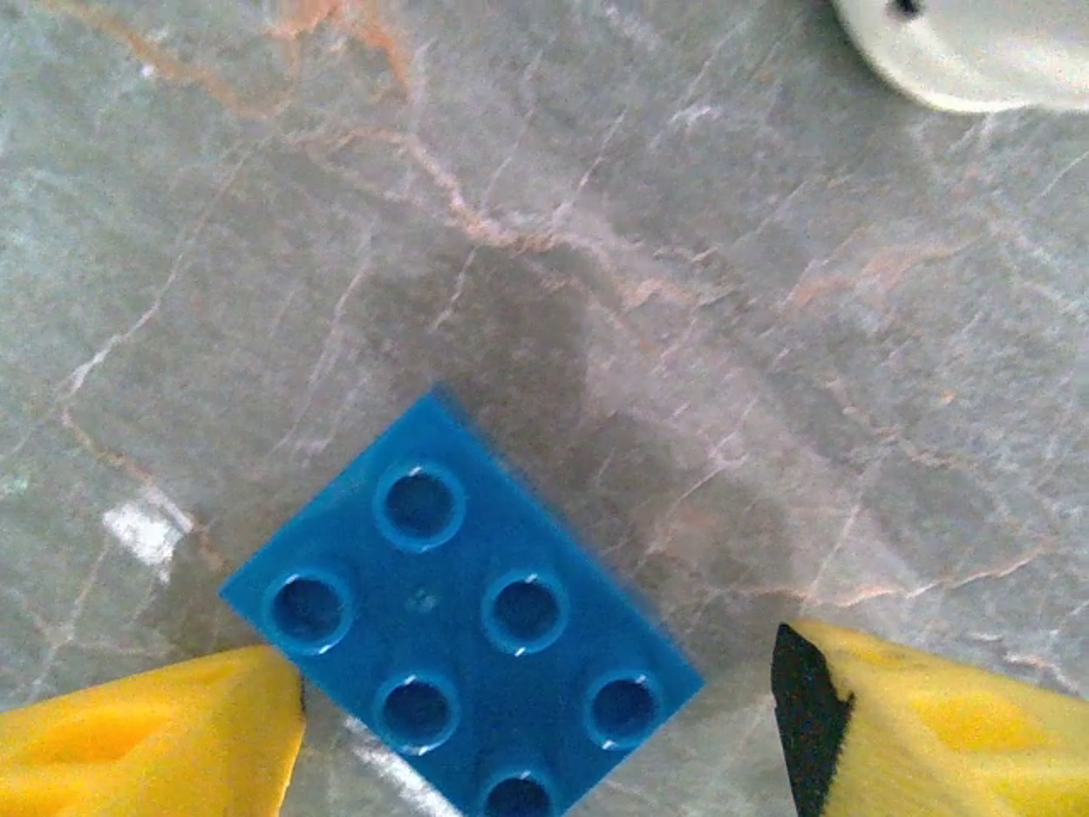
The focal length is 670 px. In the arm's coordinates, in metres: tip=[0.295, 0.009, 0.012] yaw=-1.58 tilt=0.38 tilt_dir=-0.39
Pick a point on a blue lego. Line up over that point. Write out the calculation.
Blue lego: pixel (465, 630)
Where the gripper would land: (544, 657)
Error right in the image ≈ -0.011 m
Error up in the image ≈ 0.013 m
Image right, in the arm's axes = (cos(yaw), sin(yaw)) = (cos(-1.58), sin(-1.58)) = (-0.009, -1.000)
Image up, in the arm's axes = (-sin(yaw), cos(yaw)) = (1.000, -0.009)
Move = error right × image right + error up × image up = -0.011 × (-0.009, -1.000) + 0.013 × (1.000, -0.009) = (0.013, 0.011) m
Goal = tip + move = (0.295, 0.009) + (0.013, 0.011) = (0.308, 0.020) m
Distance to move = √(0.013² + 0.011²) = 0.017 m
Lined up before moving (within 0.02 m)? 0.017 < 0.02, so yes
